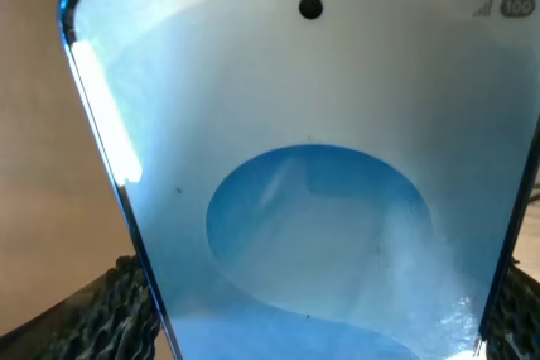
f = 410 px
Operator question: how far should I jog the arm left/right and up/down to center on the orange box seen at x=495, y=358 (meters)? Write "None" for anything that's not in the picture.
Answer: None
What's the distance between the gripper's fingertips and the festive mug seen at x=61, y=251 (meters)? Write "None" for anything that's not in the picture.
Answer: None
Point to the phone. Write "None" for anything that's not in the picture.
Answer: x=319, y=161
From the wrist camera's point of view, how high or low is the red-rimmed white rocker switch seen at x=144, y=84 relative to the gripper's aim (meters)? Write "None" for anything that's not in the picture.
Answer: None
